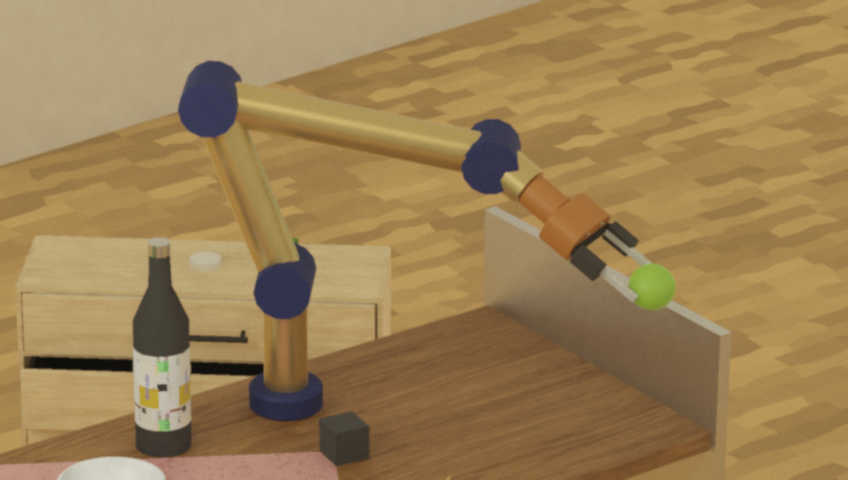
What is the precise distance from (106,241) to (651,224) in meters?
1.856

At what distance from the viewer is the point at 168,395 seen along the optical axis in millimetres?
4783

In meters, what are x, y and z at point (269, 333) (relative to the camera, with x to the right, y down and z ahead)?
(-0.211, 0.128, 4.896)

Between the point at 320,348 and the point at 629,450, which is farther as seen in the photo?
the point at 320,348

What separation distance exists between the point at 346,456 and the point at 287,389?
170 millimetres

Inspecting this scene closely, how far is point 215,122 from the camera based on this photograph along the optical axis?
475.4cm

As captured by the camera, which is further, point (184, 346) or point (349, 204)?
point (349, 204)

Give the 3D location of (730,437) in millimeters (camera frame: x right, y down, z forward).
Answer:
(570, 367, 6650)

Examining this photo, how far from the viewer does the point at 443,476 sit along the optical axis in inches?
188.03

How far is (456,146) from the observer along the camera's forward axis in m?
4.875

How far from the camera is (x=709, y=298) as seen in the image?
7.214 m

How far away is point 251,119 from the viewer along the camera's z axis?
478.1cm

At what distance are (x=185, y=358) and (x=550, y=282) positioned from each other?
619mm

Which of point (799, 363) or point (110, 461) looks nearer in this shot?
point (110, 461)

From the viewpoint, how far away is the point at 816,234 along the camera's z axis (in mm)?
7513

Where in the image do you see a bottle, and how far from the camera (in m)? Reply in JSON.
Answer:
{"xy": [161, 362], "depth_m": 4.761}

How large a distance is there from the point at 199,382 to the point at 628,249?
1.147 meters

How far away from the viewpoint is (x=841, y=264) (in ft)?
24.191
